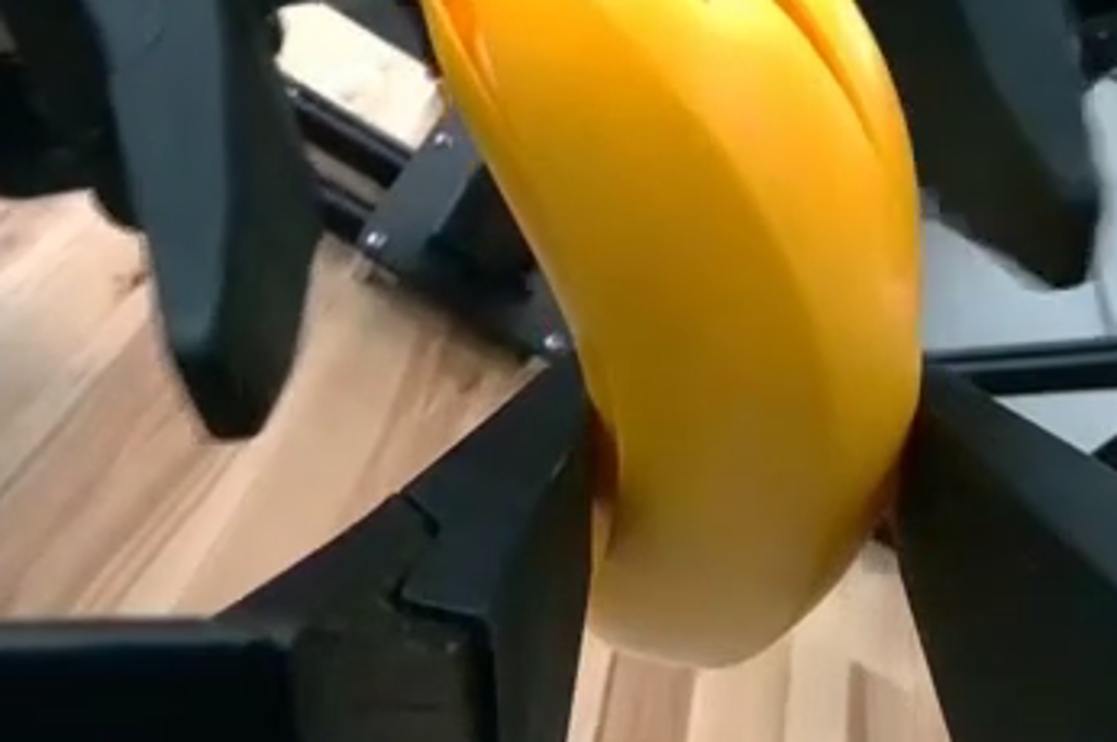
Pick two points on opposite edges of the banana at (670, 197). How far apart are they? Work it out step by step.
Actual size: about 3.4 cm
Edge pixels: (534, 248), (901, 114)
Size in the image = sqrt((901 - 534)^2 + (248 - 114)^2) = 391 px
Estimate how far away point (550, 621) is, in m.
0.079
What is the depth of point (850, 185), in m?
0.086
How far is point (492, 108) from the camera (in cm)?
8.4
